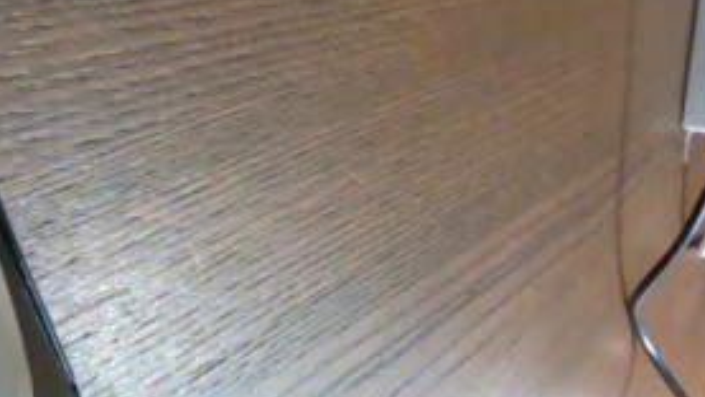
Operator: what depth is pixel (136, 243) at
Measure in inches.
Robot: 5 in.
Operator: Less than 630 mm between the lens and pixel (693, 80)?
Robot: Yes.
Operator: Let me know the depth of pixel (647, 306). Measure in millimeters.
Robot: 443 mm.
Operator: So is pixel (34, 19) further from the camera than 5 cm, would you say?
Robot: Yes.
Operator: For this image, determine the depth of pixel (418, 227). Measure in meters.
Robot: 0.21 m.
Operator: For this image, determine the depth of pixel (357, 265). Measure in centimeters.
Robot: 18 cm.
